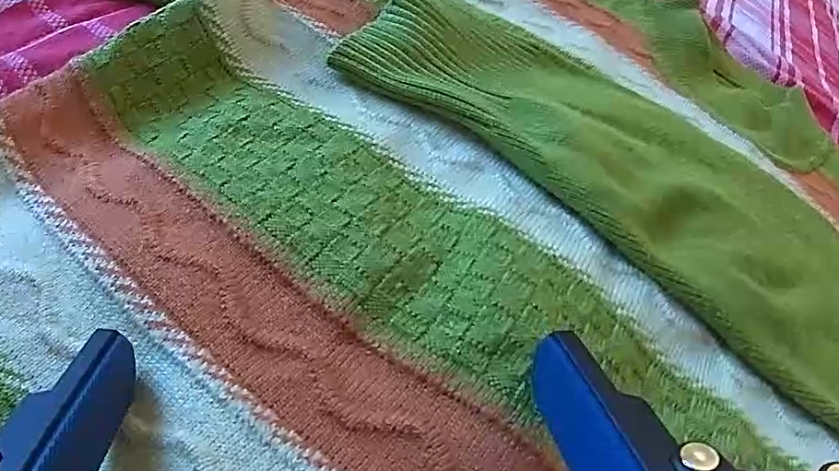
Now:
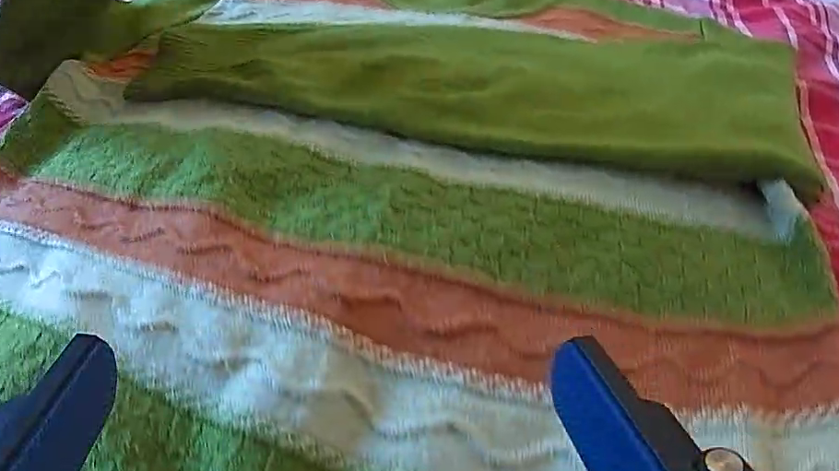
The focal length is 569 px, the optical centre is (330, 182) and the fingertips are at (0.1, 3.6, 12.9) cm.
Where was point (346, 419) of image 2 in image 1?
out of view
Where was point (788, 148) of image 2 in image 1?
out of view
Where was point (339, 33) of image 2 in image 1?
[632, 106]
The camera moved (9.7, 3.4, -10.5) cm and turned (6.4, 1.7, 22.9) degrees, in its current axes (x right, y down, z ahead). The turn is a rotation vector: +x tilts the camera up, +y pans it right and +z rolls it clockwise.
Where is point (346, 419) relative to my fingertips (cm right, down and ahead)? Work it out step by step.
Same point in image 1: out of view, so can't triangulate
Depth ≈ 14.4 cm
Right of the camera ≈ 0.4 cm
Down from the camera ≈ 6.4 cm
From the fingertips = (right, down, depth) - fingertips = (0.4, 6.4, 14.4) - (0.1, 3.6, 12.9) = (0.3, 2.8, 1.5) cm
If I closed now, would that point be between the fingertips? no
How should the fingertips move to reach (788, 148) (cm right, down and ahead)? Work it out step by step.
Same point in image 1: out of view, so can't triangulate
Depth ≈ 19.2 cm
Right of the camera ≈ 20.5 cm
Down from the camera ≈ -1.5 cm
From the fingertips = (right, down, depth) - fingertips = (20.5, -1.5, 19.2) - (0.1, 3.6, 12.9) = (20.4, -5.1, 6.3) cm
If I closed now, would that point be between the fingertips? no
